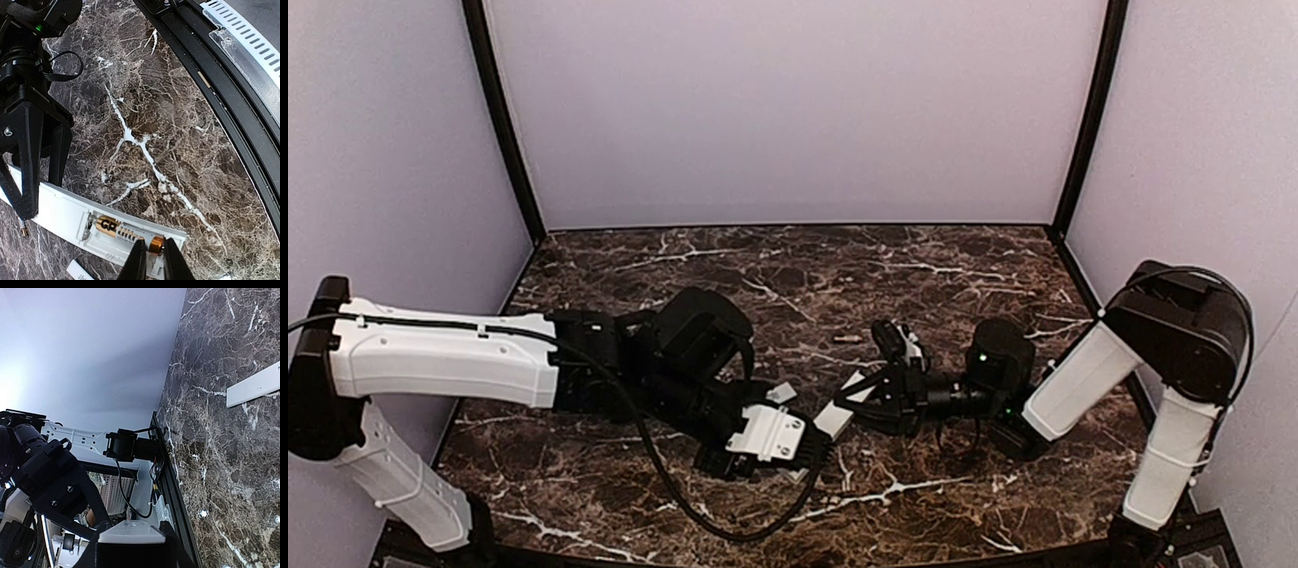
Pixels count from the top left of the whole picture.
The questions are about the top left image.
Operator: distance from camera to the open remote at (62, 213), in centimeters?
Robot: roughly 11.7 centimeters
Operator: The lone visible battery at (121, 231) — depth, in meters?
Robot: roughly 0.107 meters
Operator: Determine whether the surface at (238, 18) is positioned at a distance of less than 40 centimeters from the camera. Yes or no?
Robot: yes
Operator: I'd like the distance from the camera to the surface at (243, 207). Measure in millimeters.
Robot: roughly 190 millimeters
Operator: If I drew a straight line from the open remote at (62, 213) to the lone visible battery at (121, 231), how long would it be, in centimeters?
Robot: roughly 4.1 centimeters
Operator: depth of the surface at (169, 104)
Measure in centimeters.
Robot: roughly 25.7 centimeters
